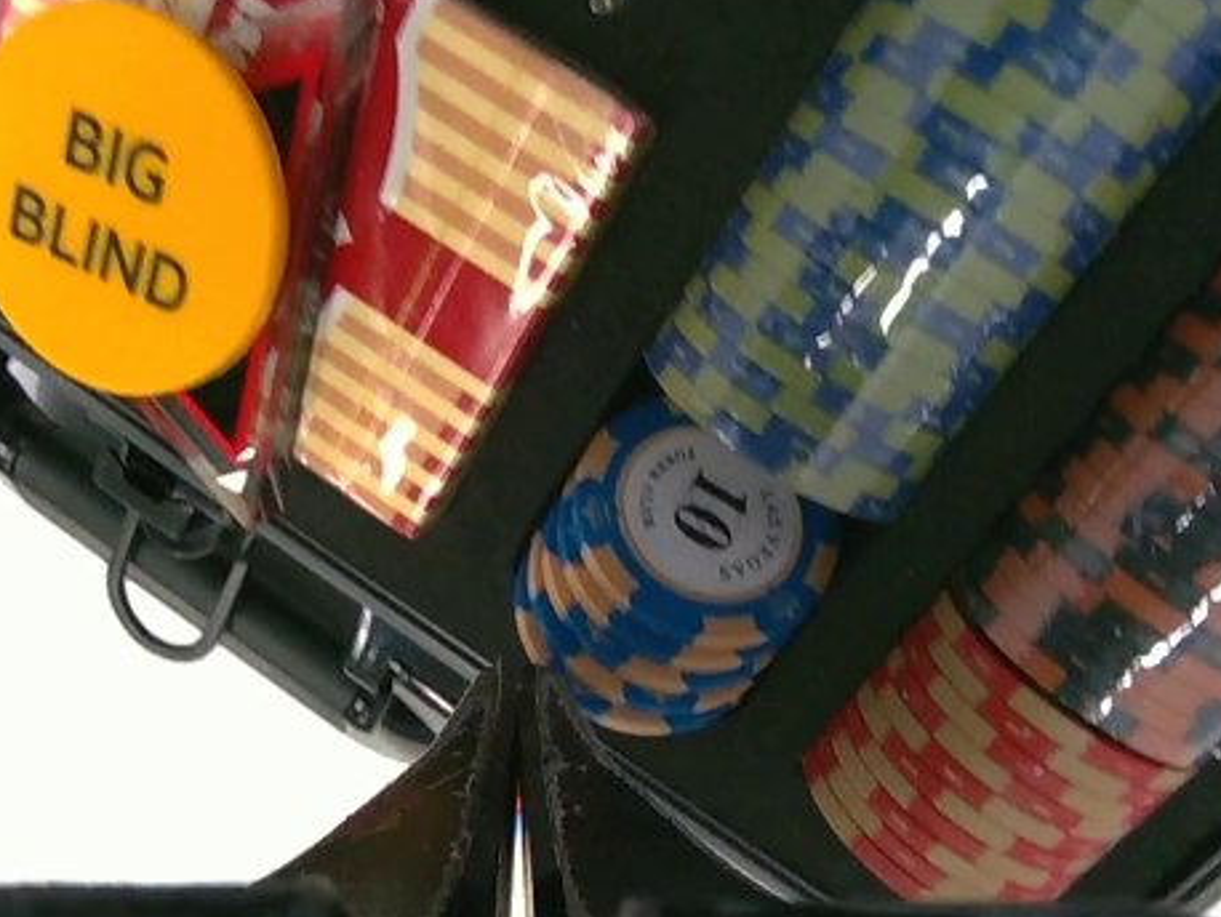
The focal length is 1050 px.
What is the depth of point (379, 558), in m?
0.163
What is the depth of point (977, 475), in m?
0.132
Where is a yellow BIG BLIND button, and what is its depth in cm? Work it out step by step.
Location: (123, 185)
Opposite edges: (123, 3), (123, 395)
Size in the image = 395 - 3 = 392 px
True size ≈ 4.8 cm
Distance = focal length * true size / size in the image = 1050 * 4.8 / 392 = 12.9 cm
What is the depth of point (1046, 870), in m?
0.133
